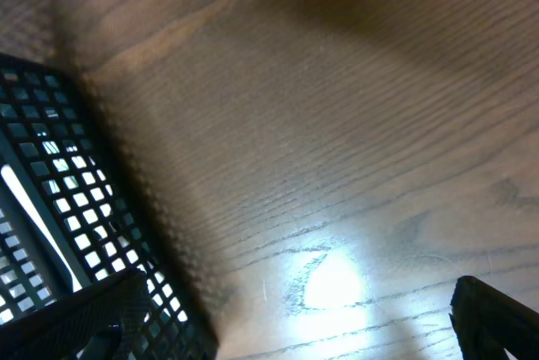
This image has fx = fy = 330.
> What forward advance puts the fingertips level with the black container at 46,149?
Around 4.3 inches to go.
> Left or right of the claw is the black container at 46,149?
Confirmed: left.
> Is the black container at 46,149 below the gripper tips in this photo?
No.
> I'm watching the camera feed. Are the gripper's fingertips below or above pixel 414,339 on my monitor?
The gripper's fingertips appear above pixel 414,339 in the image.
